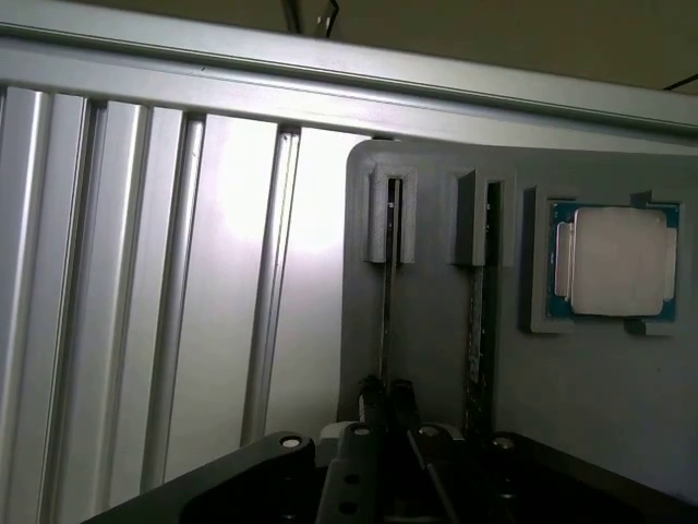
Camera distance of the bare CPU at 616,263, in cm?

~16.3 cm

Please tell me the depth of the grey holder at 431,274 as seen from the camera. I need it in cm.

~17.3 cm

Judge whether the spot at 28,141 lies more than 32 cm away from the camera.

no

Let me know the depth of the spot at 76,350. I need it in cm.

~17.5 cm

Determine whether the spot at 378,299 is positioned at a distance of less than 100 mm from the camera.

no

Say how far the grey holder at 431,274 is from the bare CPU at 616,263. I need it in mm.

~70 mm

